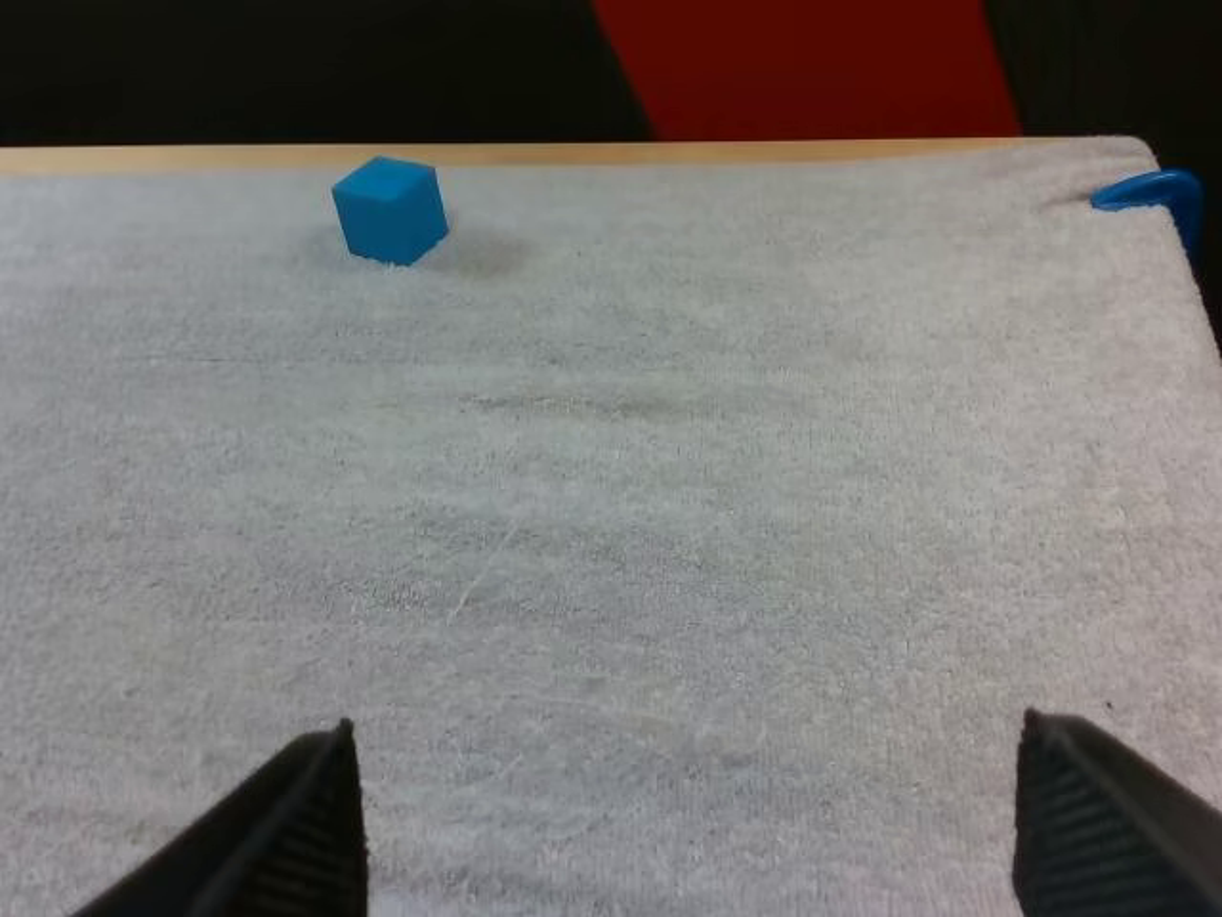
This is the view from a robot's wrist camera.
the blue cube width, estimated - 2 inches.
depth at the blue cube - 24 inches.
